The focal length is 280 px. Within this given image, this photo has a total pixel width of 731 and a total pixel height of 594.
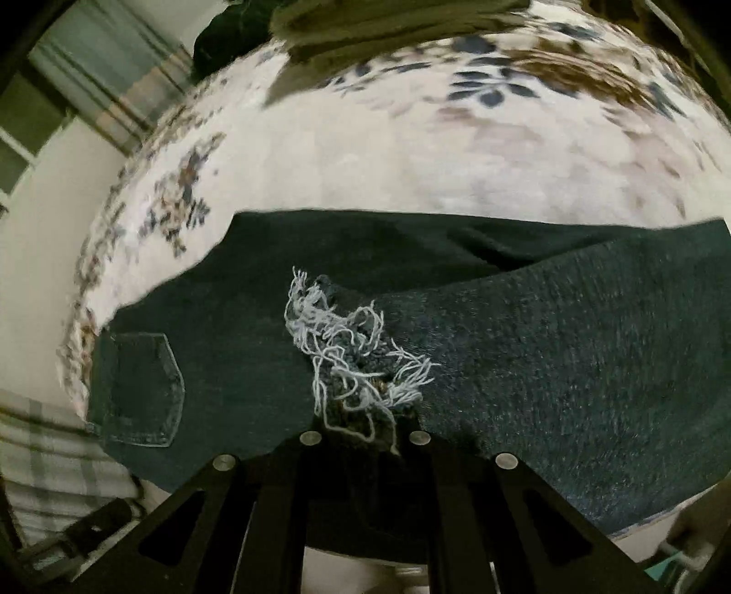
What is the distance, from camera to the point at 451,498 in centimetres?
5.5

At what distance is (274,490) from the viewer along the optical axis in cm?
6.0

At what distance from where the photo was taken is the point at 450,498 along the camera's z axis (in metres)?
0.055

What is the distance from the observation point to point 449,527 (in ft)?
0.151

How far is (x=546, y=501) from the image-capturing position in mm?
48

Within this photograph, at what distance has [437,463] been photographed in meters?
0.069
